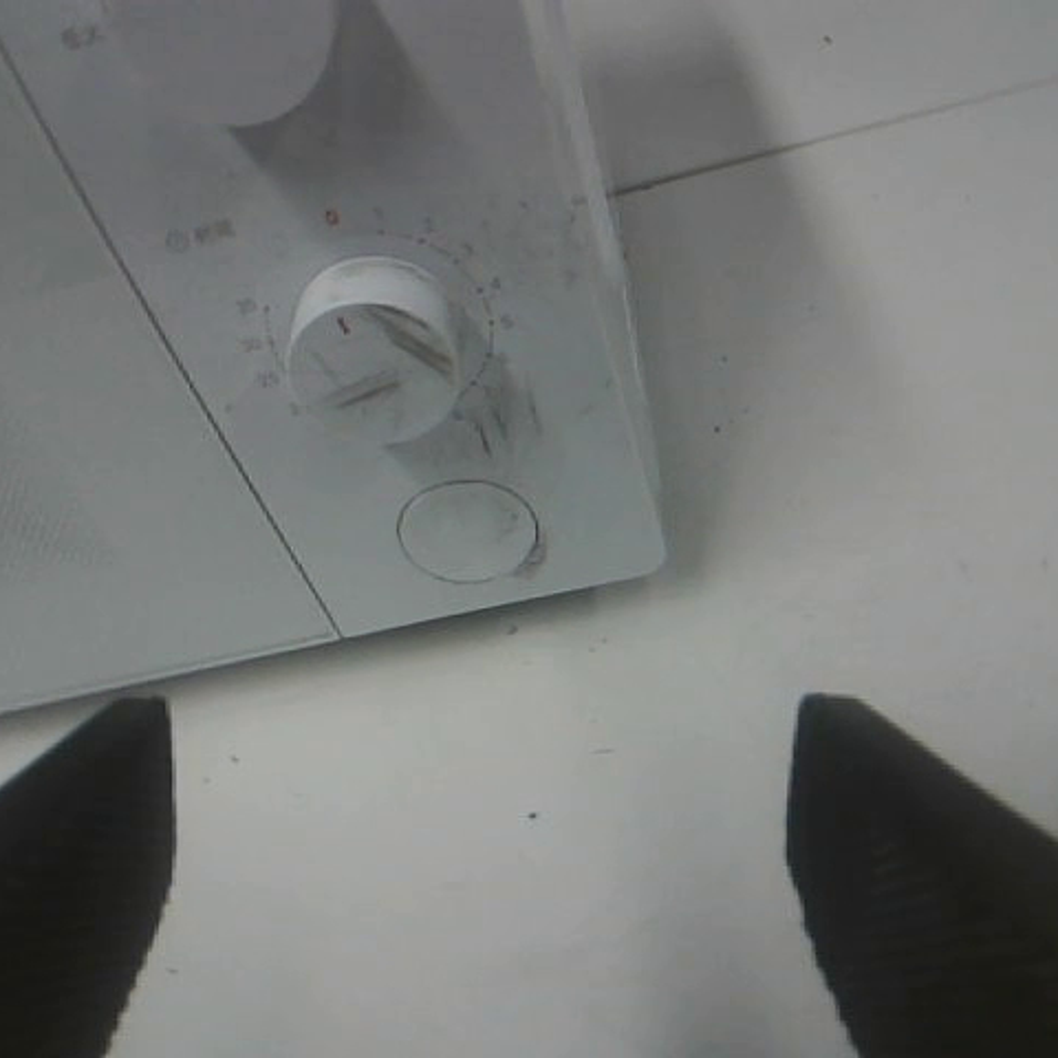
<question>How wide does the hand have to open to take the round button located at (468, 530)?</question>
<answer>around 1.4 in</answer>
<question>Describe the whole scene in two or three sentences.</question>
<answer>A pale appliance that looks like a microwave sits on a whitish surface marked with small dark specks and a thin seam. Its control panel has two round knobs, one only partly in view, and a flat circular button near the corner, with dark scuff marks around the lower controls. Two dark gripper fingers reach in from the lower left and lower right, with nothing held between them.</answer>
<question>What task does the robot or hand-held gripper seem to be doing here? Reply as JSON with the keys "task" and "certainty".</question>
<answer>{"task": "approaching the control panel of an appliance, perhaps to press a button, turn a dial or open the door", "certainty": "low"}</answer>
